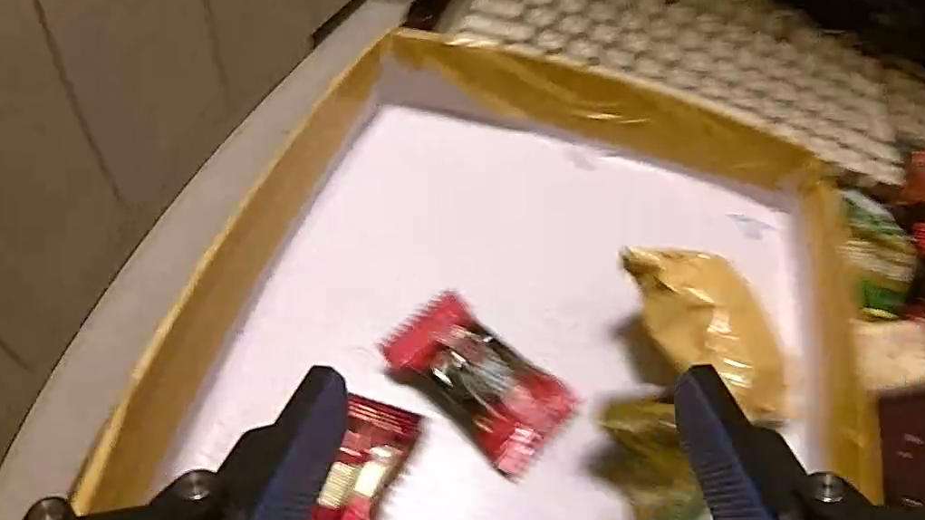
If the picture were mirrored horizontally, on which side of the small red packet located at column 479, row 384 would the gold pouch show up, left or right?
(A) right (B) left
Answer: B
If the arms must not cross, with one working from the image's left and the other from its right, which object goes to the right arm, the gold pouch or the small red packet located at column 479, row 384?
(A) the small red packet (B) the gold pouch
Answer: B
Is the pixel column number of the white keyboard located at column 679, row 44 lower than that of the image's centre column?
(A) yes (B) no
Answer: B
